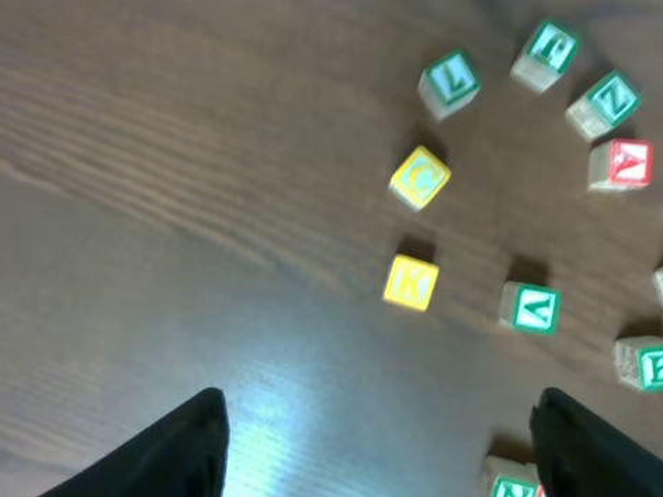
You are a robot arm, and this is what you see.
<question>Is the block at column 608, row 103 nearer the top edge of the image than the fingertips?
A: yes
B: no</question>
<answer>A</answer>
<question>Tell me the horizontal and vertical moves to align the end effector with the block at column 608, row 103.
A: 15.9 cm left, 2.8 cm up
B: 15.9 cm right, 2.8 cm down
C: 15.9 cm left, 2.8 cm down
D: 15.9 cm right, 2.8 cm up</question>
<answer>D</answer>
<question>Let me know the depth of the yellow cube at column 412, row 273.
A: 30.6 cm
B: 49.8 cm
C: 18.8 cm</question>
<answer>A</answer>
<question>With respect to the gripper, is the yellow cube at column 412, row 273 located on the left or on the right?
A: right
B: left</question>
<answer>A</answer>
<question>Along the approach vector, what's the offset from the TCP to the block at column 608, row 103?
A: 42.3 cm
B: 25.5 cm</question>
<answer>B</answer>
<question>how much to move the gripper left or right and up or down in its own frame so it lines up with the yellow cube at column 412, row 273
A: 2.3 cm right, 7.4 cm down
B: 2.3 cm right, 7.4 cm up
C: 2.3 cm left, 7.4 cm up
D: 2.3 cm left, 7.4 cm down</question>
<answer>A</answer>
